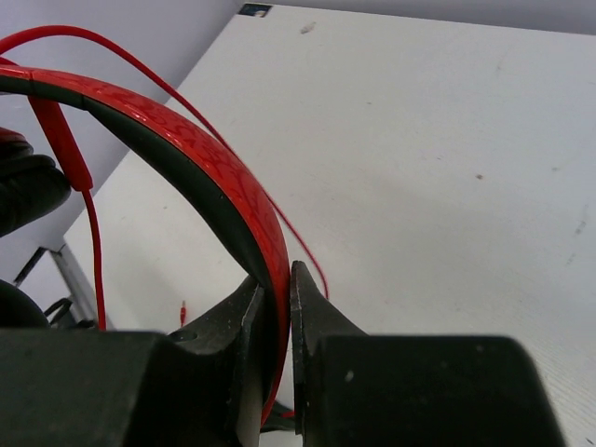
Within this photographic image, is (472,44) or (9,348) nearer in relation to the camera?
(9,348)

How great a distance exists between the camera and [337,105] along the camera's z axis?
1.904 ft

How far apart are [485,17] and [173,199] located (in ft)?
1.906

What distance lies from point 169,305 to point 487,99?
540 mm

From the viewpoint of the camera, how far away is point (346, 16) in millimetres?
662

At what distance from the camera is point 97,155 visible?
0.833 metres

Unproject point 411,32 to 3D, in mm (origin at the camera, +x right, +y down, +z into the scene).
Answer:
(178, -310, 570)

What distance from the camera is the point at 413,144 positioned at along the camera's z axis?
48.5 cm

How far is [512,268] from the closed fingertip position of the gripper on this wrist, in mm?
315

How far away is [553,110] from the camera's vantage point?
1.359 ft

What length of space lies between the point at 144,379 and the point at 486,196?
0.444m

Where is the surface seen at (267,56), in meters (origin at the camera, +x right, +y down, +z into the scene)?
(-0.062, -0.348, 0.731)

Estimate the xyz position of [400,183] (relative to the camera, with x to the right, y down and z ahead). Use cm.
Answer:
(13.2, -5.8, 46.9)

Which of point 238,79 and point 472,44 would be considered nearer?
point 472,44

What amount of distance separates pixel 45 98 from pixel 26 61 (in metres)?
0.765

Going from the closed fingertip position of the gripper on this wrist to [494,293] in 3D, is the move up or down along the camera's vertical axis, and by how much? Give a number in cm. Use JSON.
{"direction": "down", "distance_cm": 4.9}

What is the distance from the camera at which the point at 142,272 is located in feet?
2.101

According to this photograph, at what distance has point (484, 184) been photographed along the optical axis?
16.42 inches

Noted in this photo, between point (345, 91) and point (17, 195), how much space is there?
53.5cm

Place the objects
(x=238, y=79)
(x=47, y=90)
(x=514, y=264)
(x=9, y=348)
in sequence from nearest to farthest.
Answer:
(x=9, y=348), (x=47, y=90), (x=514, y=264), (x=238, y=79)

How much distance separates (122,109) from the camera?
0.104 meters

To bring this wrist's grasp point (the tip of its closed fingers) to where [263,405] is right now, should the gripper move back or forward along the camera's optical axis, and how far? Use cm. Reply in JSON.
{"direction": "back", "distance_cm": 3.1}

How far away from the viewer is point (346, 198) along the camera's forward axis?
500 mm

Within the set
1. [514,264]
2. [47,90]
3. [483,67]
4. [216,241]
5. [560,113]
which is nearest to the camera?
[47,90]

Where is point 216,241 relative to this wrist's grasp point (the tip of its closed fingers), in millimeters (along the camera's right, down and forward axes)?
(-124, 4, 434)

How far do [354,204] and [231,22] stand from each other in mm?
635

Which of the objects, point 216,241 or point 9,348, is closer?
point 9,348
